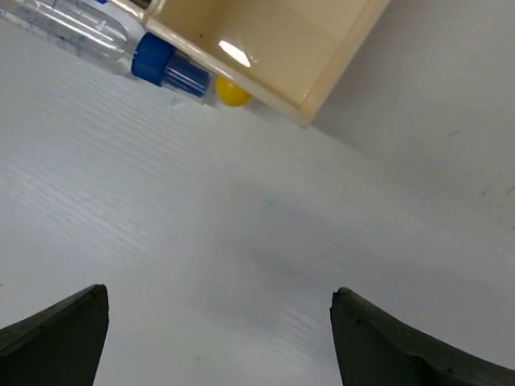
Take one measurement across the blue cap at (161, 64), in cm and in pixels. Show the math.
True span ≈ 3.9 cm
Edges: (135, 51), (208, 87)
Apparent span = √((208 - 135)² + (87 - 51)²) = 81 px
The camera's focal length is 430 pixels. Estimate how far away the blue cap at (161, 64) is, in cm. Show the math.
Distance = focal length · true span / apparent span = 430 · 3.9 / 81 = 20.7 cm
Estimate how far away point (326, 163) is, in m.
0.242
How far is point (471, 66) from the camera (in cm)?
21.8
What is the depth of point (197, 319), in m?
0.282
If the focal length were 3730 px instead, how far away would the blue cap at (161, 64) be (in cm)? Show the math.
Distance = focal length · true span / apparent span = 3730 · 3.9 / 81 = 179.6 cm
